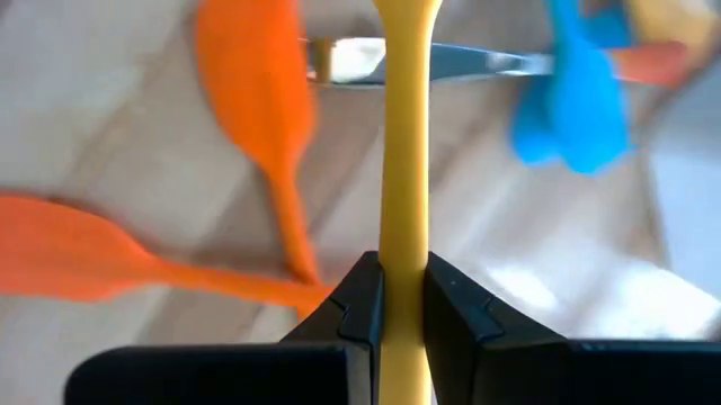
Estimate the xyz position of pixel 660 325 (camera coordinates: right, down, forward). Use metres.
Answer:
(0.287, 0.121, 0.354)

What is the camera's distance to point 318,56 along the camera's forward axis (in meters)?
0.147

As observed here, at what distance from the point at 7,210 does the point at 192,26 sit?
91 millimetres

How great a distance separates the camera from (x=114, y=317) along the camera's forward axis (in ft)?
0.510

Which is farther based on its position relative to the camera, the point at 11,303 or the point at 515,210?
the point at 515,210

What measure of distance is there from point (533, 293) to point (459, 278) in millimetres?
206

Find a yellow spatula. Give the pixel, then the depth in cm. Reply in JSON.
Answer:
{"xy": [402, 169], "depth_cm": 9.0}

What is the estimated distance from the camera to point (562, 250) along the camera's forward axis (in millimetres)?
255

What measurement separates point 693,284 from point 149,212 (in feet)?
1.305

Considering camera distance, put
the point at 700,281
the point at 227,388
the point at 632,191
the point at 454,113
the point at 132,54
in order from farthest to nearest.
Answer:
the point at 700,281 → the point at 632,191 → the point at 454,113 → the point at 132,54 → the point at 227,388

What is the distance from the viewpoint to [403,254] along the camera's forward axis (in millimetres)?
90

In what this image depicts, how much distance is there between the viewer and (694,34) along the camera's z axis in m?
0.197

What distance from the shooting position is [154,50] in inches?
5.05

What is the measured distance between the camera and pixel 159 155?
14.1 cm

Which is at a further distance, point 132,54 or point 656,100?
point 656,100

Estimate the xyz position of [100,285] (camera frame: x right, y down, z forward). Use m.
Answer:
(-0.105, 0.033, 0.142)

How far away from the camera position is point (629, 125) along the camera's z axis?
0.776 ft

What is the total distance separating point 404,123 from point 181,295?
5.24 inches
